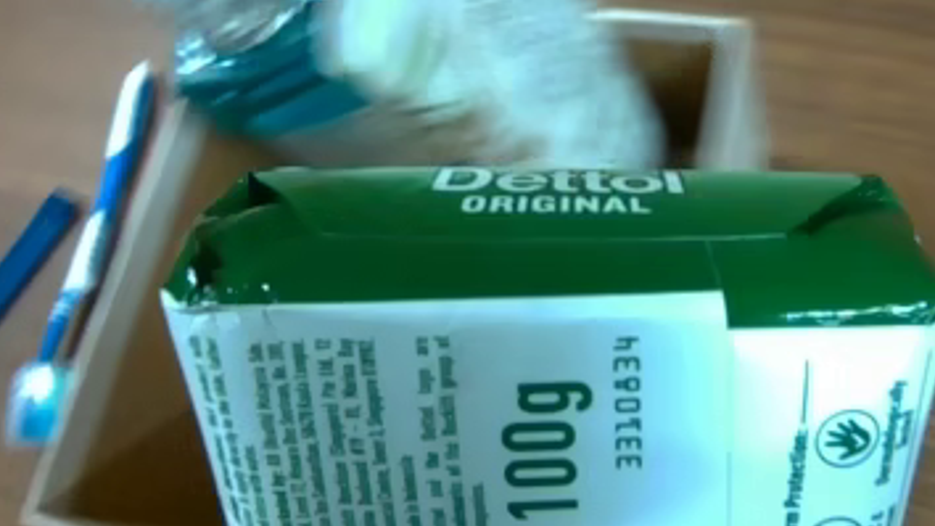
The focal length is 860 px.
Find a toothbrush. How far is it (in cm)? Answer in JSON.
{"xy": [43, 376], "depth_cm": 38.4}
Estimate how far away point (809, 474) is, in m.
0.060
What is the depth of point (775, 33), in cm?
35.3
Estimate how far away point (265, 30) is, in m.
0.233
